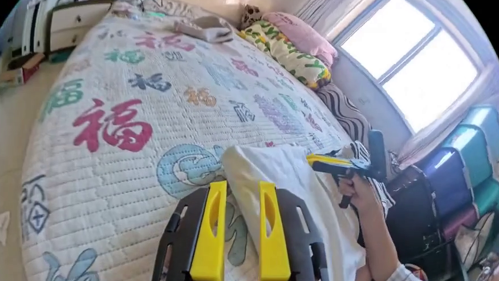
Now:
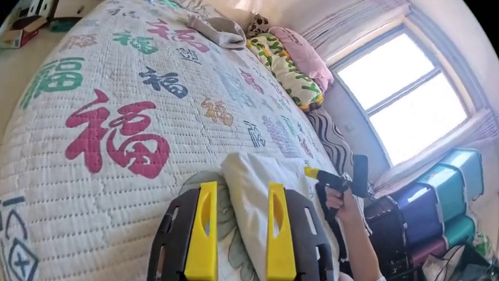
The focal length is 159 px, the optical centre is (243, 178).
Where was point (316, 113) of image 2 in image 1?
[326, 89]
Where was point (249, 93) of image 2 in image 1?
[240, 78]
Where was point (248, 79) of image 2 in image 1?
[241, 66]
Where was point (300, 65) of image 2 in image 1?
[300, 45]
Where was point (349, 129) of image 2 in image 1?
[363, 101]
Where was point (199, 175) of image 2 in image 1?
[178, 148]
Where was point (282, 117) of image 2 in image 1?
[279, 95]
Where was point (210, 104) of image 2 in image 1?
[192, 91]
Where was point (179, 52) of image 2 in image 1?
[164, 56]
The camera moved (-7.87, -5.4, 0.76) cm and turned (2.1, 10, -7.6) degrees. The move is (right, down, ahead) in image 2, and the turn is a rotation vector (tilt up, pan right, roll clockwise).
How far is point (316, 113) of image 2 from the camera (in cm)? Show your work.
In image 1: (326, 89)
Lens distortion: too large to triangulate
Depth by eye ~ 155.9 cm
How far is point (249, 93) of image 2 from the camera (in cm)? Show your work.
In image 1: (240, 78)
Lens distortion: too large to triangulate
Depth by eye ~ 52.5 cm
